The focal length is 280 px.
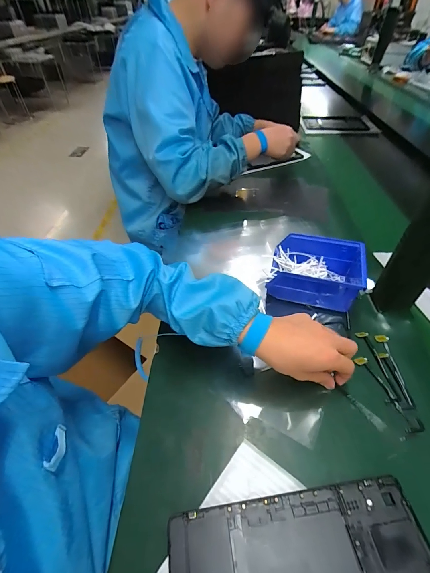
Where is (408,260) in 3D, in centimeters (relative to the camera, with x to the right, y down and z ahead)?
(27.4, -3.7, 39.1)

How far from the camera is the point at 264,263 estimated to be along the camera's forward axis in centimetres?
82.2

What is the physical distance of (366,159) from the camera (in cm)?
113.2

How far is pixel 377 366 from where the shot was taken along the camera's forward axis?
375mm

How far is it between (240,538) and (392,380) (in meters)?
0.257

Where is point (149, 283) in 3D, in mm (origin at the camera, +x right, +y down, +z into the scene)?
(-85, -4, 362)

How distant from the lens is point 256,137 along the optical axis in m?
0.686

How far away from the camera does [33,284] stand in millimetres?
232

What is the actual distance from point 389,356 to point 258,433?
0.211 meters

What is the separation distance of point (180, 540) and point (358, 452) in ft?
0.674

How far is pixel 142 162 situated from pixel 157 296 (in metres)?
0.526

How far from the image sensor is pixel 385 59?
1534 millimetres

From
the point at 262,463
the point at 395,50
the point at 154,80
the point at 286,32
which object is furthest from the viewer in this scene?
the point at 395,50

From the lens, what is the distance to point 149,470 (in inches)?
12.12

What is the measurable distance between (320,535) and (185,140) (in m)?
0.695

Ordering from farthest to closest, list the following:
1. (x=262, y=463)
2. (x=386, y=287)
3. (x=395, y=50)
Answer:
(x=395, y=50)
(x=386, y=287)
(x=262, y=463)

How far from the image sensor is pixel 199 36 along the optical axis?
2.334 feet

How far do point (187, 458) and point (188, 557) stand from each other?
82 mm

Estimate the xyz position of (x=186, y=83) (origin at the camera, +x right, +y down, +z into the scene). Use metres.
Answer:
(-0.069, -0.497, 0.676)

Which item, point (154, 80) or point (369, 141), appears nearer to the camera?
point (154, 80)

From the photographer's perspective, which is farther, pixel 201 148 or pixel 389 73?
pixel 389 73

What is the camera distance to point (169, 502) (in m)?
0.283

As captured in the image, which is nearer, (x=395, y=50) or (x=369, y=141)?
(x=369, y=141)
